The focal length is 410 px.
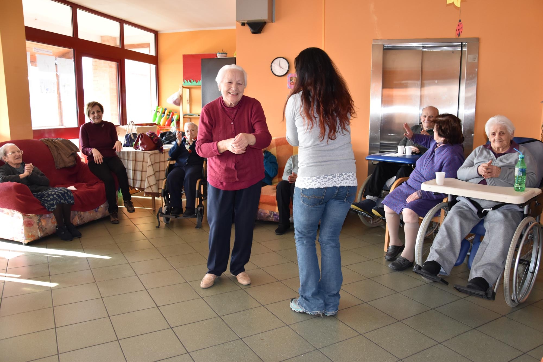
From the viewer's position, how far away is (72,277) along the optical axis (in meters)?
3.01

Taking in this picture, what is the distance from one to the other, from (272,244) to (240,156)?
1393 millimetres

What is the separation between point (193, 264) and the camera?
3.29m

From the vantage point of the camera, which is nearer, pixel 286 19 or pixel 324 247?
pixel 324 247

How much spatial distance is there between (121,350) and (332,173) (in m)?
1.40

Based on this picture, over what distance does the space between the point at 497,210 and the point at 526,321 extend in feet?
2.32

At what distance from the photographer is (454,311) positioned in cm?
254

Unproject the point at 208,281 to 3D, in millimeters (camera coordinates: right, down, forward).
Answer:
(-432, 692, 2830)

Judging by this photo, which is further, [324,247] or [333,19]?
[333,19]

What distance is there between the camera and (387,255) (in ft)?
11.2

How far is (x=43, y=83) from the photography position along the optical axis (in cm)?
617

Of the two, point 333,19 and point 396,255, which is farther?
point 333,19

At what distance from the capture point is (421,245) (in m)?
2.72

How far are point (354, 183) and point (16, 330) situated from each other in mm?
2024

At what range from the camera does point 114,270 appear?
124 inches

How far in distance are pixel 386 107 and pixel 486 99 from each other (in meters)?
1.06

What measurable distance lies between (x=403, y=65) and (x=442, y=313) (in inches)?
126

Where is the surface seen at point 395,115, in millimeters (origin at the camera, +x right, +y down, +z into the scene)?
(1473, -779, 4887)

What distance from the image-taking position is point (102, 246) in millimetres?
3711

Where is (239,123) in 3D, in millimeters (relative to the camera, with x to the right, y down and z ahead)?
(-207, -372, 2676)

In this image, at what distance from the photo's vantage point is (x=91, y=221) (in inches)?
179

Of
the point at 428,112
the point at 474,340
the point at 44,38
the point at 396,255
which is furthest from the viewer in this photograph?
the point at 44,38

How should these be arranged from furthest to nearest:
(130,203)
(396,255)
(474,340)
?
1. (130,203)
2. (396,255)
3. (474,340)
